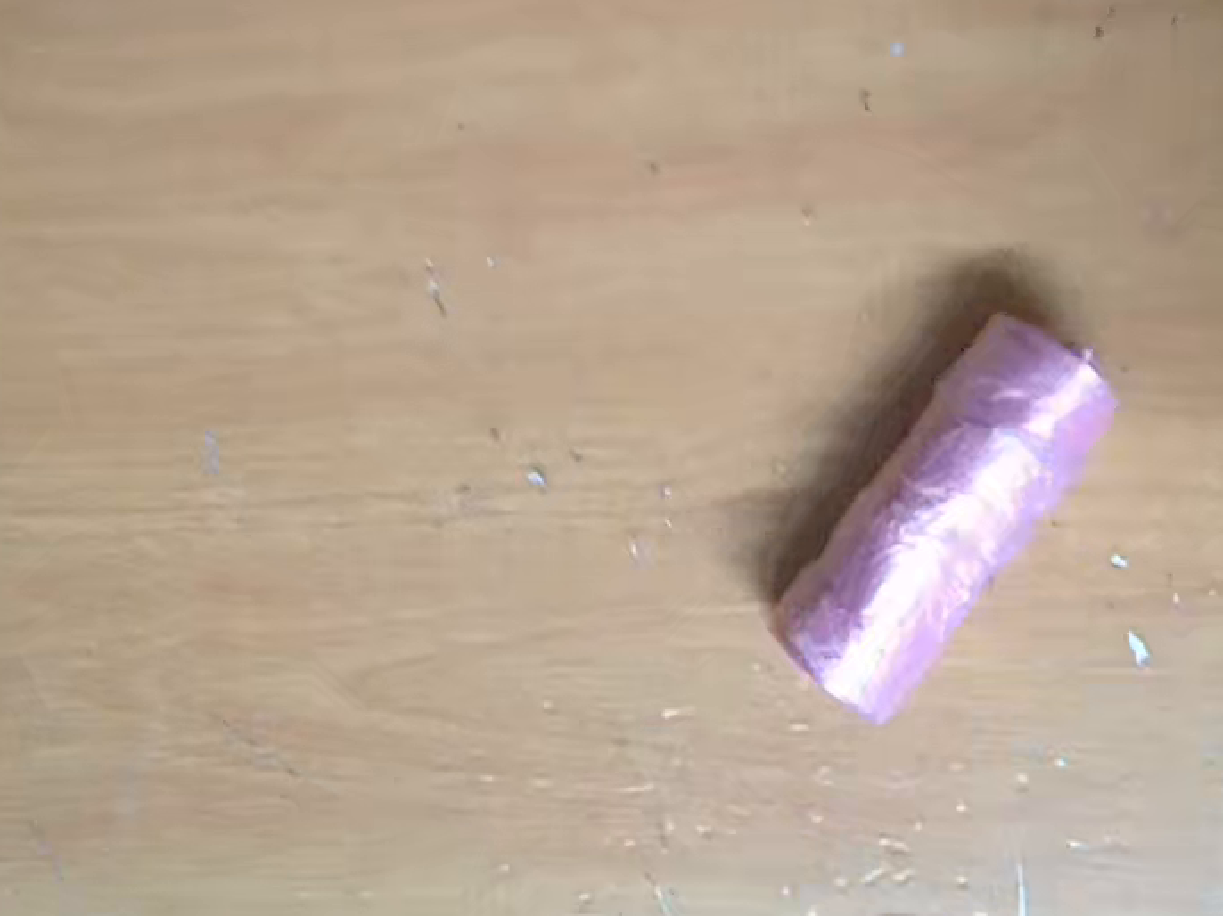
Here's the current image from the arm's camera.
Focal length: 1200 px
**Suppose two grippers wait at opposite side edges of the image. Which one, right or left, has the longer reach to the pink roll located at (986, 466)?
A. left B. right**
A

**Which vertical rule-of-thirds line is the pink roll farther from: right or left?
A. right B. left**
B

